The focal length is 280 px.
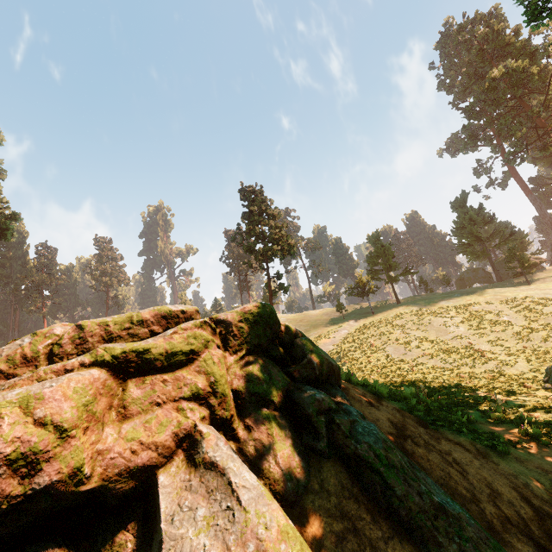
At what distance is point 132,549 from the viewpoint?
13.1 ft

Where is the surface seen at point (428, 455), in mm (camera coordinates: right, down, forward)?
(3521, 4159, 6383)

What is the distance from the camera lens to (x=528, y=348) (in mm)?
20703

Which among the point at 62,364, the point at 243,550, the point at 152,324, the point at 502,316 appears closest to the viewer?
the point at 243,550

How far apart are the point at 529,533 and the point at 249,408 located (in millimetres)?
5886

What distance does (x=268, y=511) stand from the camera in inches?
143

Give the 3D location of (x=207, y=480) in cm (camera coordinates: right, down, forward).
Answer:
(-102, 304, 409)

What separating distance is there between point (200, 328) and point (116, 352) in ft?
5.04

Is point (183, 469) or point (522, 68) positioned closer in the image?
point (183, 469)

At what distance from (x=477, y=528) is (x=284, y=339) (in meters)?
5.06

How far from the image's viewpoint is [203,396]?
5.13m

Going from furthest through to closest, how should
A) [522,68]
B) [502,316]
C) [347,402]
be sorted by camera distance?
[522,68]
[502,316]
[347,402]

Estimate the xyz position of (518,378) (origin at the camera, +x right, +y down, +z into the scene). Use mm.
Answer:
(14639, 6162, 16641)

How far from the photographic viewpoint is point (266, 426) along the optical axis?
5.41 meters

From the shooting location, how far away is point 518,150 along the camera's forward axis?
4000 cm

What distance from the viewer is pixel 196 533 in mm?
3537

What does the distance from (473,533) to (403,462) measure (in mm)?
1261

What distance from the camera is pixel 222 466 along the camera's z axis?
13.5 feet

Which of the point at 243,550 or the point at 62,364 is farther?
the point at 62,364

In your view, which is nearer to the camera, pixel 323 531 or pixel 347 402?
pixel 323 531

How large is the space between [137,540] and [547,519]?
8.03m

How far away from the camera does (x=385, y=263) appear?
153ft

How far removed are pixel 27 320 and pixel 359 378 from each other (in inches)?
3353
